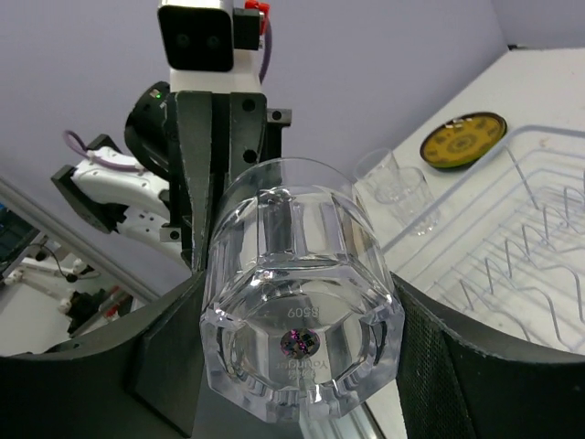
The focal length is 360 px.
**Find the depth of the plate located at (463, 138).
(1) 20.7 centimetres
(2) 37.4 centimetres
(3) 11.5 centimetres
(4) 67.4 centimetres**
4

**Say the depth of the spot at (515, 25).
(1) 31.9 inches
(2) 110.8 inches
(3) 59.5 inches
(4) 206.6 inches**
1

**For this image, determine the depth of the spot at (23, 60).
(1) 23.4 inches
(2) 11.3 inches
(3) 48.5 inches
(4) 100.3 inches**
1

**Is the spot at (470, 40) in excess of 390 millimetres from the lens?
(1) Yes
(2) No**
1

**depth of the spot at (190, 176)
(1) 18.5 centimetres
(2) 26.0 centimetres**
1

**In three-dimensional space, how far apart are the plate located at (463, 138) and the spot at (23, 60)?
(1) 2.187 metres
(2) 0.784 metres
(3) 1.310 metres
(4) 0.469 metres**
2

